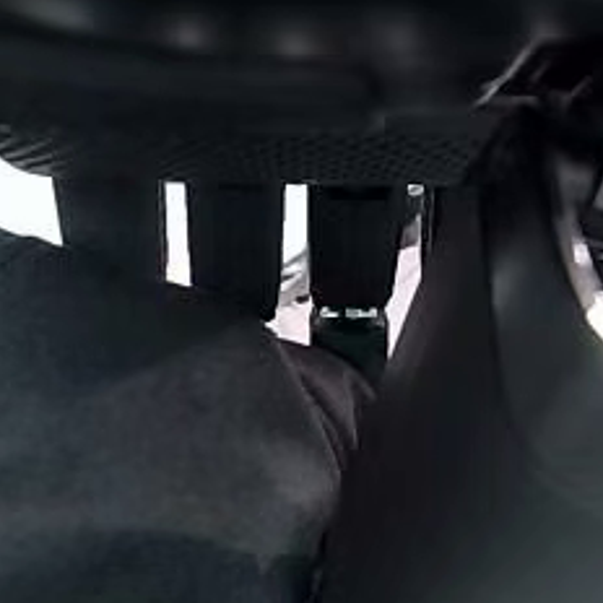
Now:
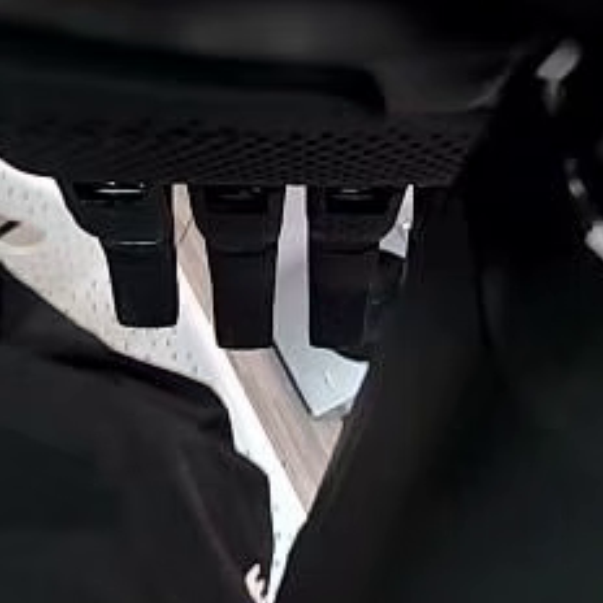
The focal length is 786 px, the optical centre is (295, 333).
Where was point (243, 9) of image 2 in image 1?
on the gripper
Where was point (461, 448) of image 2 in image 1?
on the gripper
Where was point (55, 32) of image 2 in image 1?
on the gripper
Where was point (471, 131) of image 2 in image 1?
on the gripper
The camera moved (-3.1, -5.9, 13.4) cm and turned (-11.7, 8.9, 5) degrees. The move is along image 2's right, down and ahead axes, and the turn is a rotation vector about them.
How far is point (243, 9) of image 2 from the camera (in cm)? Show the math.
Match in image 1: it moves with the camera, so can't triangulate
Depth by eye ≈ 5.4 cm
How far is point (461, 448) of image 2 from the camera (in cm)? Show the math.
Match in image 1: it moves with the camera, so can't triangulate
Depth by eye ≈ 6.2 cm
